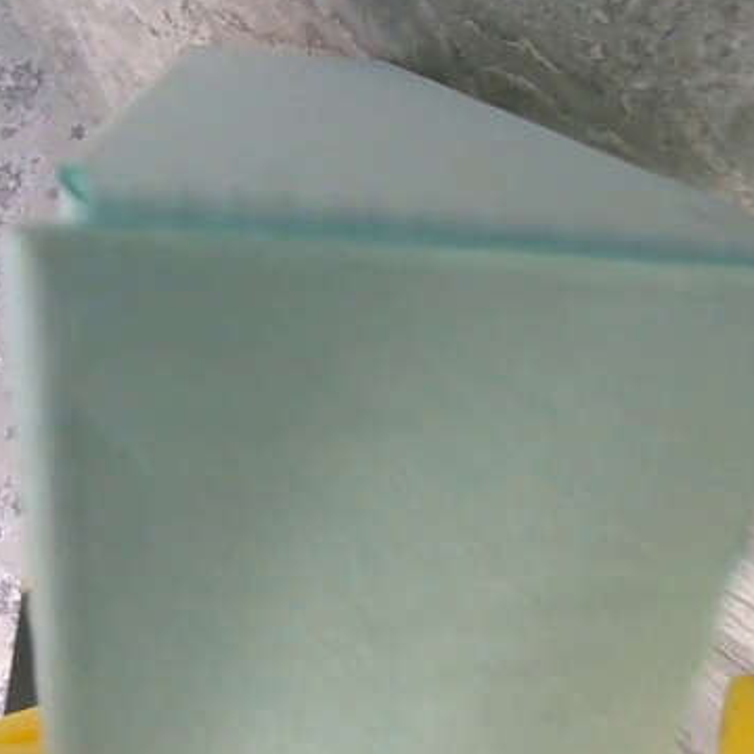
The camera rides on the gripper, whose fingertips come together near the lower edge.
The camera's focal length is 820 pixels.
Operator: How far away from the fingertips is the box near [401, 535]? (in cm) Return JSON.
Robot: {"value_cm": 3.8}
